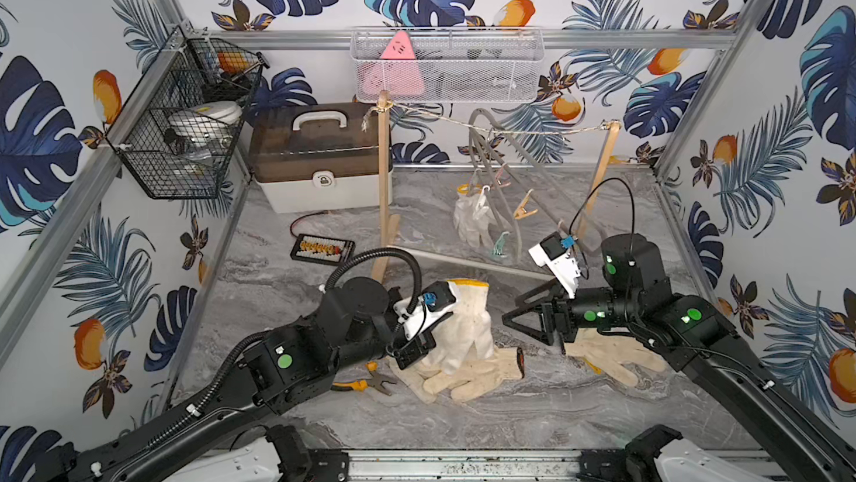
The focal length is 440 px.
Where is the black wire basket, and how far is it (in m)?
(179, 134), 0.830 m
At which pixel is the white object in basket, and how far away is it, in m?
(207, 123), 0.816 m
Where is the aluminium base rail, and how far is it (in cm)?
(334, 481), 74.9 cm
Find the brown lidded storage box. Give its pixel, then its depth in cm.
(309, 155), 97.3 cm
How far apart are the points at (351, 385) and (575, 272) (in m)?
0.492
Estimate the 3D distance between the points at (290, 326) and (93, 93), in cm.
53.6
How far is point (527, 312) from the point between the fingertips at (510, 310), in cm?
6.6
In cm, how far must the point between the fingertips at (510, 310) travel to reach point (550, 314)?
9.9
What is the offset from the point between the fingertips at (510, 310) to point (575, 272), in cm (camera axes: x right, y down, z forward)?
8.4, -6.7, -5.7
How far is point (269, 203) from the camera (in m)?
1.096
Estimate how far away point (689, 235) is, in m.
1.153
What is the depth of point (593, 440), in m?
0.806
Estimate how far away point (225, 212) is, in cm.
118.0
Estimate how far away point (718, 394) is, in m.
0.488
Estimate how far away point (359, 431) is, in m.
0.813
